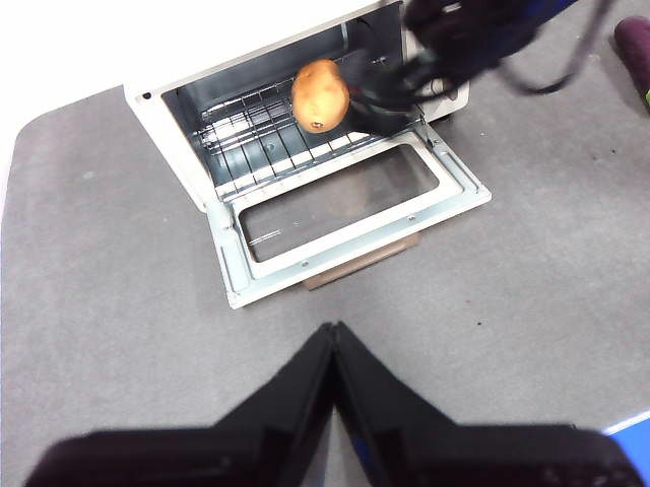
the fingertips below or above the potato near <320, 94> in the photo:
below
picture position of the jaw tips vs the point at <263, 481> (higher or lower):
higher
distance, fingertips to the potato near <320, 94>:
15.9 inches
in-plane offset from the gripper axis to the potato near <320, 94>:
0.5 inches to the left; 1.9 inches up
